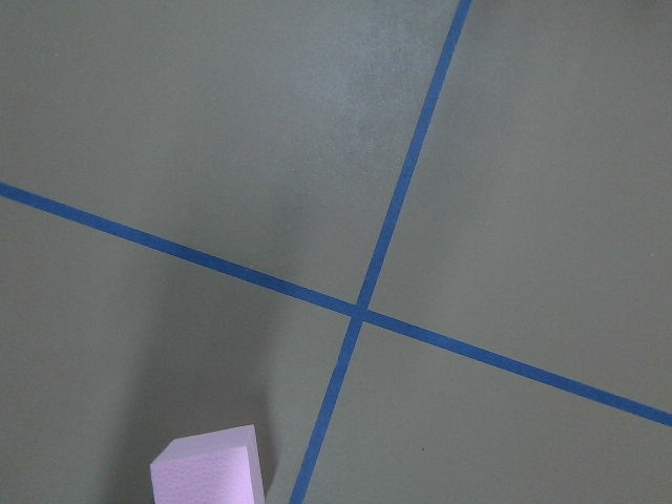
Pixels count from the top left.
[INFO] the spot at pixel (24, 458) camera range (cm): 35.7
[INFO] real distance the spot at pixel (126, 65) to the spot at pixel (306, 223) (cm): 19.5
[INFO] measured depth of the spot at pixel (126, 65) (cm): 39.5
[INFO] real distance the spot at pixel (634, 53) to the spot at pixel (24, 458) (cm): 60.5
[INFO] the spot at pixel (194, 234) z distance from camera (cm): 38.5
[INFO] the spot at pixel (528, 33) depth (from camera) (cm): 42.8
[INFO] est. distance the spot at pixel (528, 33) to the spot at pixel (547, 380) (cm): 30.1
